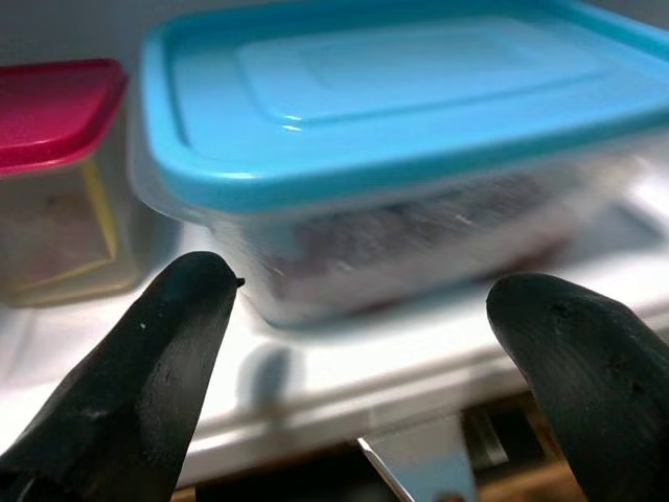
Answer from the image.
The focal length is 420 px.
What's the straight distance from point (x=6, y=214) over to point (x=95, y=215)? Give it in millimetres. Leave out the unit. 26
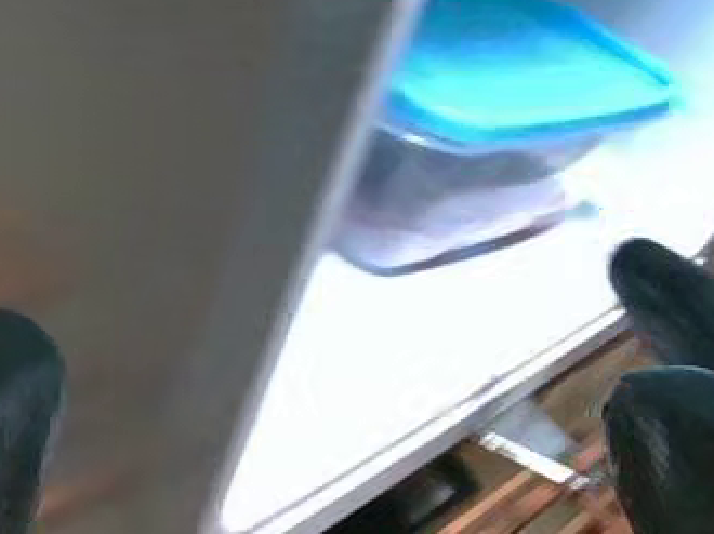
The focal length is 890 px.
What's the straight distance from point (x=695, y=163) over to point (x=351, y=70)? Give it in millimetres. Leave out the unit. 402
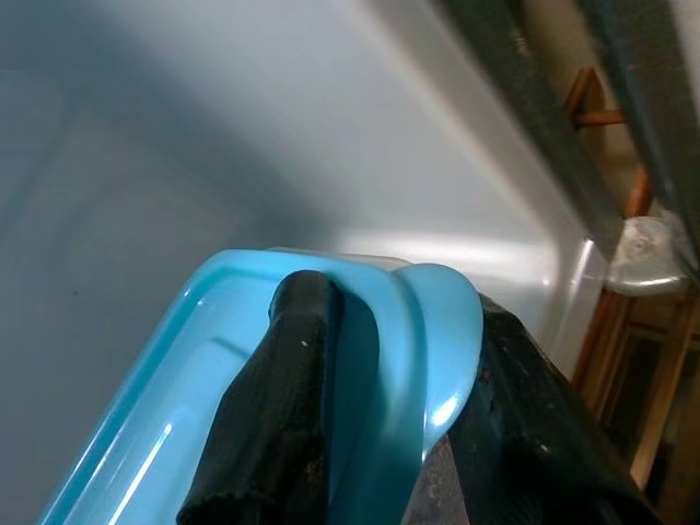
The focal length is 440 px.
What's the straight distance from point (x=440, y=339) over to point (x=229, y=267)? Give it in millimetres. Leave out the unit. 105
